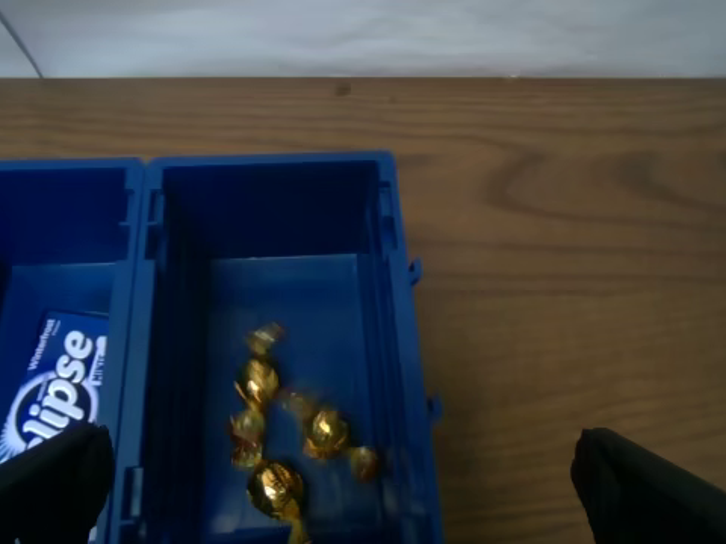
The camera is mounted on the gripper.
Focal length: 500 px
Prompt: Please compute the straight-line distance between the blue packet seen at (37, 405) and the surface at (468, 268). [cm]
Response: 21.3 centimeters

Prompt: Please compute the straight-line distance between the surface at (663, 183) and the blue tray seen at (273, 171). [cm]
Response: 25.8 centimeters

Prompt: Please compute the straight-line distance between the surface at (678, 269) and the surface at (595, 49). [cm]
Response: 14.9 centimeters

Prompt: Please compute the straight-line distance between the surface at (106, 422) and the surface at (121, 372). [cm]
Response: 1.6 centimeters

Prompt: So how far away from us is the blue tray seen at (273, 171) in this picture in cm?
Response: 20.1 centimeters

Prompt: Estimate how far from the lens the surface at (106, 422) is. [cm]
Response: 14.9 centimeters

Prompt: Depth of the blue packet seen at (37, 405) from the viewer in cm?
Response: 17.9 centimeters

